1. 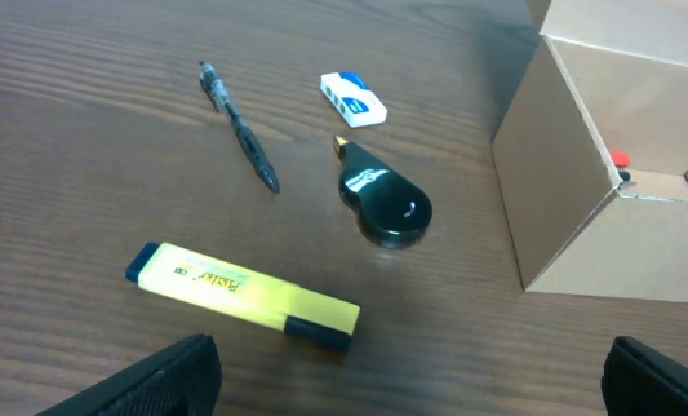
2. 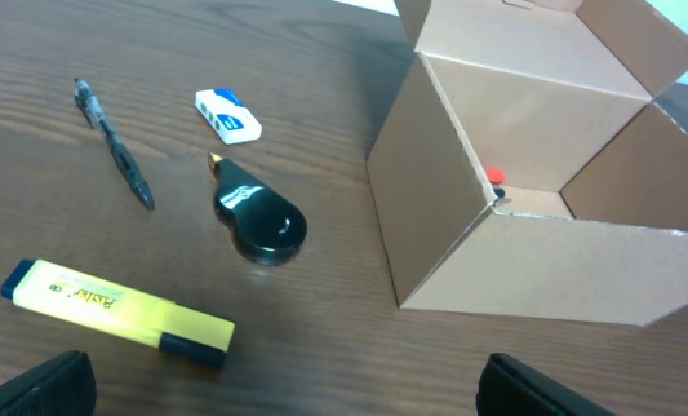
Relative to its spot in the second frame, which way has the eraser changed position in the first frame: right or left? right
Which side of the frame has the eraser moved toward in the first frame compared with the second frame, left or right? right
